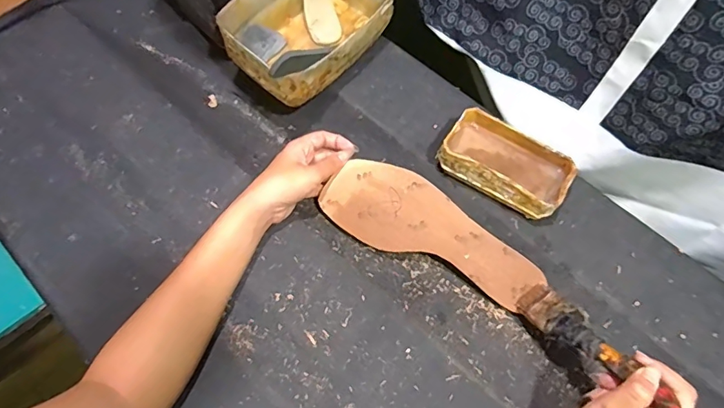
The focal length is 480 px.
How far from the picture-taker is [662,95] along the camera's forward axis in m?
0.511

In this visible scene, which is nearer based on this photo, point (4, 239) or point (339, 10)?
point (4, 239)

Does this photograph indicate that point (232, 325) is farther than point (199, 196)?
No

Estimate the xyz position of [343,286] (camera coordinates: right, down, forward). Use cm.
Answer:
(-1.8, 8.0, 45.9)

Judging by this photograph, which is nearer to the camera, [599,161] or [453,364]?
[453,364]

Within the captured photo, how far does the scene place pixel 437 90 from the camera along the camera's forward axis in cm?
55.7

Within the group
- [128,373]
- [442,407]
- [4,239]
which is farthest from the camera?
[4,239]

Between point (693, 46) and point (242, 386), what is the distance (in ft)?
1.730

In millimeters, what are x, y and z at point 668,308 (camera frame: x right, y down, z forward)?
(294, 100, 458)

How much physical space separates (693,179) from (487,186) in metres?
0.309

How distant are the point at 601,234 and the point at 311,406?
12.88 inches

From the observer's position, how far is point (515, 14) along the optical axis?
56.2 cm

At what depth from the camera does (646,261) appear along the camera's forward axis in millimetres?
471

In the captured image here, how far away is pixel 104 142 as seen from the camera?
0.515 m

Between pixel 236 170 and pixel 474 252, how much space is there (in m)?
0.261

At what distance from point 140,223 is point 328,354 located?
0.231m

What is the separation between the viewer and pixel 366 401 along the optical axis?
1.366 feet

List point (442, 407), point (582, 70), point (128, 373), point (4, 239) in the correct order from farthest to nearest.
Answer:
point (582, 70)
point (4, 239)
point (442, 407)
point (128, 373)

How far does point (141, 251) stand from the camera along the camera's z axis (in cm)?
47.0

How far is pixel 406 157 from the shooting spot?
523mm

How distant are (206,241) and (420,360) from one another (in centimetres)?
21.8

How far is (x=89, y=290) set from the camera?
45.2 centimetres

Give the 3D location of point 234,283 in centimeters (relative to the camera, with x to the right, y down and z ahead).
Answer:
(-11.5, 7.2, 43.3)
